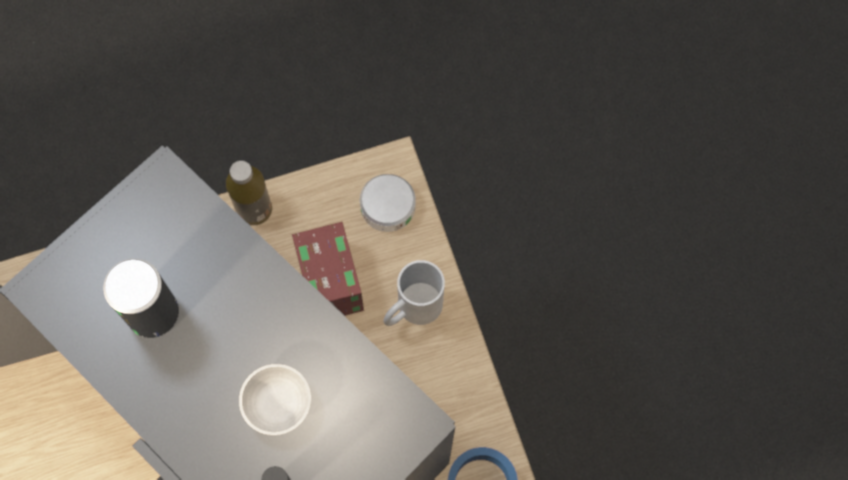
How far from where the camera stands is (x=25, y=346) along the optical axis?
1740 millimetres

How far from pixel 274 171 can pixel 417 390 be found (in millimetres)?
1417

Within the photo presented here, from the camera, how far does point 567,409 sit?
104.13 inches

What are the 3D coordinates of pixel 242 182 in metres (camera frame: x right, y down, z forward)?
(-0.258, -0.082, 1.738)

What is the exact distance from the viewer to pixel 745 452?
2.617 m

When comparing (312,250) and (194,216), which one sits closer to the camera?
(194,216)

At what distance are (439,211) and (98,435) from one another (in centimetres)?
119.7

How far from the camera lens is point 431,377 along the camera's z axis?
1.796 metres

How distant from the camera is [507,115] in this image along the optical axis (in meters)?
2.872

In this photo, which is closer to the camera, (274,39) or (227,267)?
(227,267)

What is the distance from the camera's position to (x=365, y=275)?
184.6 cm

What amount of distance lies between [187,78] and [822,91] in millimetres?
1506

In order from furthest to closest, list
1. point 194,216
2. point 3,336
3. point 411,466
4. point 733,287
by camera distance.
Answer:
point 733,287 > point 3,336 > point 194,216 > point 411,466

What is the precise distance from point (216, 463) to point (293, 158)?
57.04 inches

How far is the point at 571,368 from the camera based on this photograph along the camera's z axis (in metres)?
2.675

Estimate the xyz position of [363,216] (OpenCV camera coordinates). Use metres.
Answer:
(-0.092, -0.036, 1.861)

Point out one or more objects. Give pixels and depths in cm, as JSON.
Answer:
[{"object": "bottle", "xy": [249, 193], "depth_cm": 176.2}, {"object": "mug", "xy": [418, 289], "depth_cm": 183.5}]

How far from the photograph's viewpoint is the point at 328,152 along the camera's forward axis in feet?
9.311
